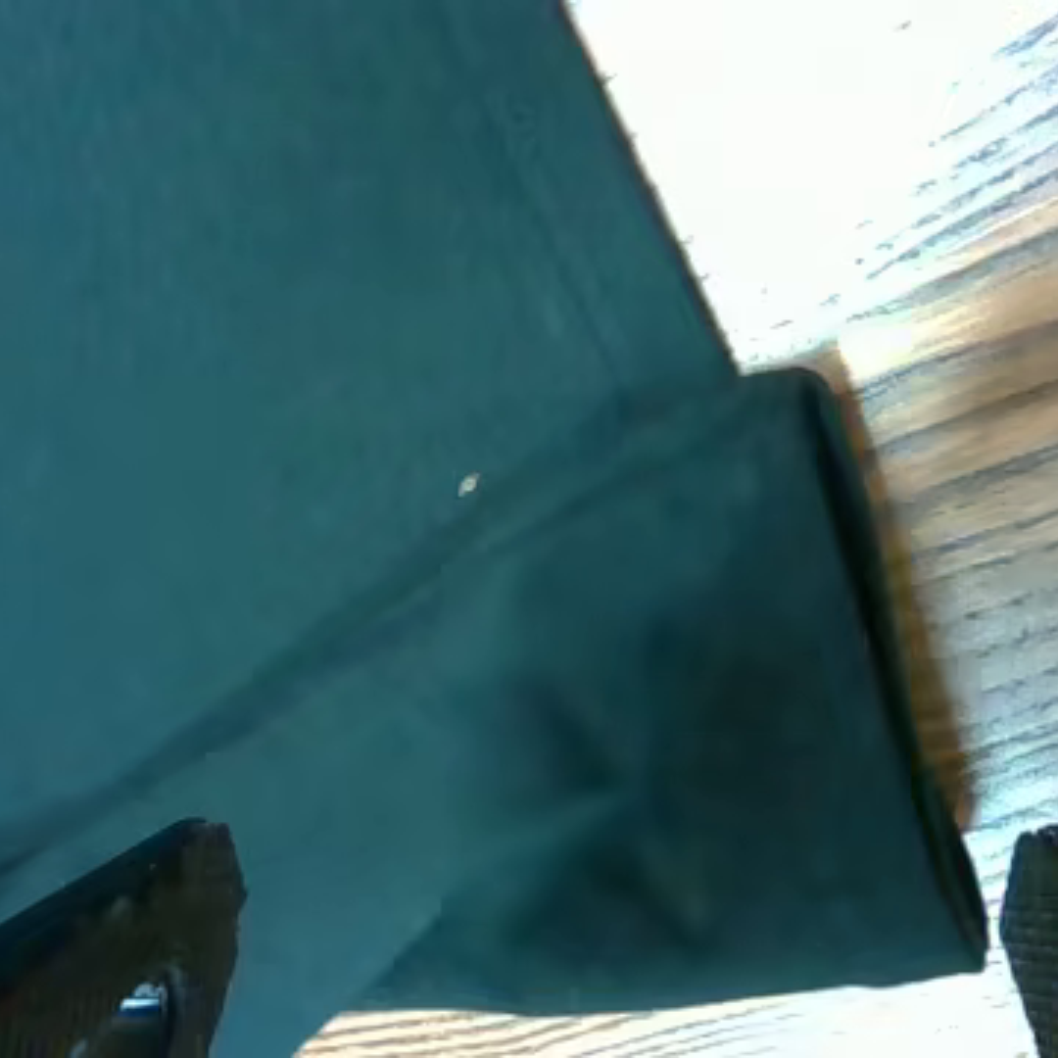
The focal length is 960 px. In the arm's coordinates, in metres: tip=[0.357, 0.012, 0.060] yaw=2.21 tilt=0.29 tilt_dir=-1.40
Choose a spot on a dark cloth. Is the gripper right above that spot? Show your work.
Dark cloth: at (180, 274)
Spot straight below the gripper: (729, 617)
Error right in the image ≈ -0.102 m
Error up in the image ≈ 0.054 m
Image right, in the arm's axes = (cos(yaw), sin(yaw)) = (cos(2.21), sin(2.21)) = (-0.597, 0.803)
Image up, in the arm's axes = (-sin(yaw), cos(yaw)) = (-0.803, -0.597)
Move = error right × image right + error up × image up = -0.102 × (-0.597, 0.803) + 0.054 × (-0.803, -0.597) = (0.018, -0.114) m
Target = tip + move = (0.357, 0.012) + (0.018, -0.114) = (0.375, -0.102) m
Length of the move = √(0.018² + (-0.114)²) = 0.115 m
Lined up (within 0.02 m)? 0.115 ≥ 0.02, so no
